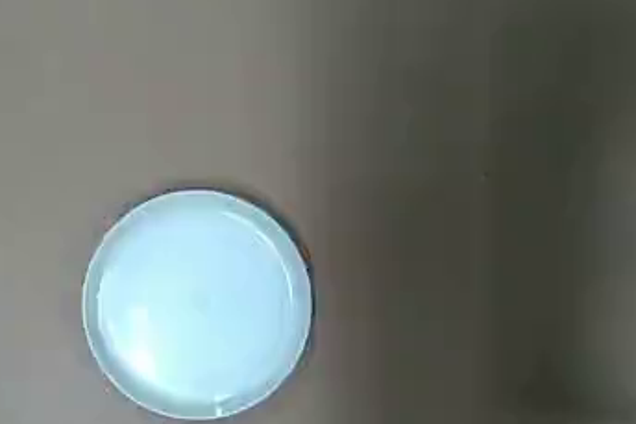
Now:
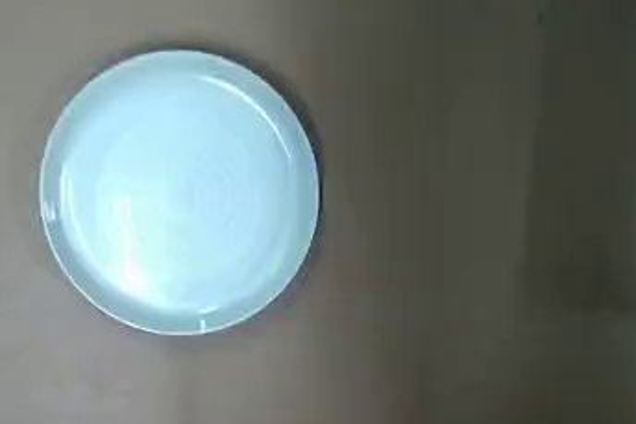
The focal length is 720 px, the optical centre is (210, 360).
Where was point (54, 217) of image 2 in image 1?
[93, 318]
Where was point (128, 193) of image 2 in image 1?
[156, 301]
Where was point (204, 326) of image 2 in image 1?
[219, 412]
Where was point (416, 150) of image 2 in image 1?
[392, 274]
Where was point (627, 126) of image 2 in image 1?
[562, 259]
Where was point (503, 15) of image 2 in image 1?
[458, 172]
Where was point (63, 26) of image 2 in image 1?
[112, 170]
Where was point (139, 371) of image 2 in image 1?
out of view
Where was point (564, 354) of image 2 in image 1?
out of view
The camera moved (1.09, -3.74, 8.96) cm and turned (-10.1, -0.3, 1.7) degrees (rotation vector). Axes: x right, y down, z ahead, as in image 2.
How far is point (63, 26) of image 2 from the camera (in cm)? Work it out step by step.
Same point in image 1: (112, 170)
Lens distortion: small
With the camera's turn undone = (112, 170) rotated by (10.1, 0.3, -1.7) degrees = (102, 30)
Disparity in x = 102 − 63 = 39 px
Pixels from centre = 102 − 210 = -108 px
Depth = (focal length × move right − pixels from centre × move ahead) / disparity = (720 × 1.09 − (-108) × 8.96) / 39 = (784.8 − (-967.68)) / 39 = 1752.48 / 39 = 44.9 cm
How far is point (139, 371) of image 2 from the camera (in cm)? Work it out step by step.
Same point in image 1: out of view, so can't triangulate
Depth ≈ 53.5 cm
